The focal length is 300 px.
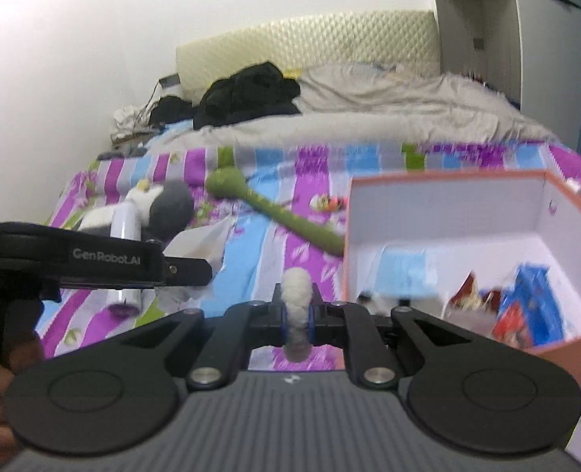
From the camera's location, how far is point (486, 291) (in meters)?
0.29

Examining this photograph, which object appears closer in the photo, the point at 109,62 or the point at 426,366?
the point at 426,366

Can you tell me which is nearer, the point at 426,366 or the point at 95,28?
the point at 426,366

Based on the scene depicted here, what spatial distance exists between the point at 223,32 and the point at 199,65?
292mm

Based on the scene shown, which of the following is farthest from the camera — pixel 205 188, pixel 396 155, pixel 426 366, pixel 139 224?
pixel 205 188

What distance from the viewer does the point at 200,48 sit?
5.482 ft

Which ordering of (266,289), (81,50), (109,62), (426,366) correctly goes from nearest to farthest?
1. (426,366)
2. (266,289)
3. (81,50)
4. (109,62)

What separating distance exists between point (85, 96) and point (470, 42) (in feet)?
8.51

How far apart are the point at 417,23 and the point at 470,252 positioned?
184.6cm

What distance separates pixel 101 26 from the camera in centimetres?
133.8

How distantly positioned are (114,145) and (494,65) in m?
2.71

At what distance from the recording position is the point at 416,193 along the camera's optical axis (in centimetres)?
40.1

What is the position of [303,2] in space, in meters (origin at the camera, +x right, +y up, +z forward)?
(0.081, 1.534, 1.512)

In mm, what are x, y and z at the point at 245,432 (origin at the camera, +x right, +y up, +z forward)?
(-8, -34, 43)

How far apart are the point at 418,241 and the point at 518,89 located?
5.738 feet

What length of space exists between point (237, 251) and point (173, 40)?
6.542ft

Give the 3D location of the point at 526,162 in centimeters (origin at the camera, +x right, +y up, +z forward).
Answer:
(58.3, 17.1, 54.5)

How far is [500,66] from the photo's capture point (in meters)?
1.37

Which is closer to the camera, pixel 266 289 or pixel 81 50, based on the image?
pixel 266 289

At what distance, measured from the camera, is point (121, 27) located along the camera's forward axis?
5.112ft

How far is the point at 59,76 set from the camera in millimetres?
1095

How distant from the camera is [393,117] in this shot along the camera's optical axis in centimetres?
70.6

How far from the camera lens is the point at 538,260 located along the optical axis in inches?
13.23
